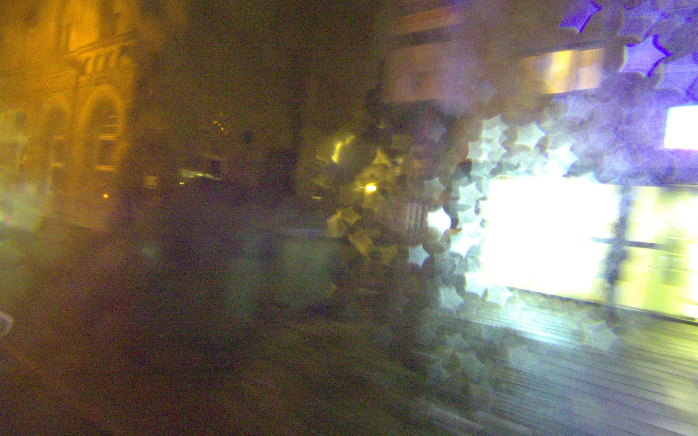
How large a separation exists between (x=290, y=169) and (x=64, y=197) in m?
7.70

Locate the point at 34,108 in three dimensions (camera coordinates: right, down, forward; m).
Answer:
(-11.78, -4.28, 13.38)

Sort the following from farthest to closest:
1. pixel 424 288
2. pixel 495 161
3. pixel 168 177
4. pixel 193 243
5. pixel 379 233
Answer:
pixel 379 233 > pixel 168 177 > pixel 495 161 > pixel 424 288 > pixel 193 243

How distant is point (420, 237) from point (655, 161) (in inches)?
290

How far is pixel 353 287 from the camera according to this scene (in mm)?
7493

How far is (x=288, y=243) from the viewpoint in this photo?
14.9 ft

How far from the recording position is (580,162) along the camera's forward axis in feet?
28.2

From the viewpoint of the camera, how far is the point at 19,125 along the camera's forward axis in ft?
48.2

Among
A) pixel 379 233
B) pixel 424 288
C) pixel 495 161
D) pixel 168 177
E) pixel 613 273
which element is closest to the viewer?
pixel 613 273

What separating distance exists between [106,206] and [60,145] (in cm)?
608

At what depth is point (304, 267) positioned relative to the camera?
15.8 ft

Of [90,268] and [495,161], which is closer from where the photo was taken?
[90,268]

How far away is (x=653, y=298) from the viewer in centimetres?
799

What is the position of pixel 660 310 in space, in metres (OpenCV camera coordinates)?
(6.86, 1.76, 7.95)

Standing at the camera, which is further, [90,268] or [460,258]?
[460,258]

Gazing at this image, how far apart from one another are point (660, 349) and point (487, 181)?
208 inches

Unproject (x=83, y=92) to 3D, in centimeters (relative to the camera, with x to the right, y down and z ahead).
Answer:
(-845, -414, 1136)

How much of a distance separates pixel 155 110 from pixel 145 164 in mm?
1612

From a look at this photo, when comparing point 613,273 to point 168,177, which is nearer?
point 613,273

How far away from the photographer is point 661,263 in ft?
25.3

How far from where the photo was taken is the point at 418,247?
12.4ft

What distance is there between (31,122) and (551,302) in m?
18.2

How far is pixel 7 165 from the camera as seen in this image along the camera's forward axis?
14.7 meters
